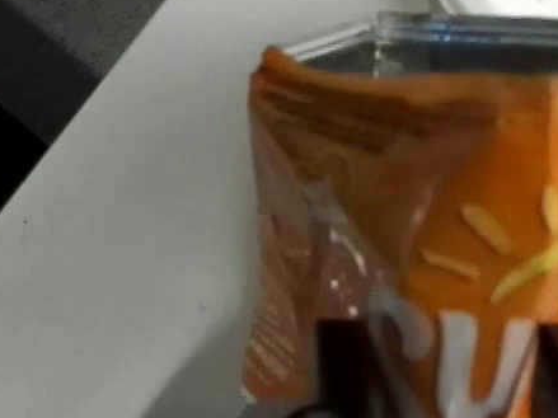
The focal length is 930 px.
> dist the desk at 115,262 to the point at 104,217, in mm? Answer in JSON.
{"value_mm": 12}
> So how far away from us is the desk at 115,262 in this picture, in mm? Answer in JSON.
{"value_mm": 247}
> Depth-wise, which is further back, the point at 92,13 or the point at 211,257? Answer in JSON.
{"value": "point at 92,13"}
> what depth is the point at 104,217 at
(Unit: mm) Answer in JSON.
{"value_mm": 249}
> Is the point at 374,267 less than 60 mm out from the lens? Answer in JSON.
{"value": false}
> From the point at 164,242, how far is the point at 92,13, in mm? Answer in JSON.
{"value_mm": 972}
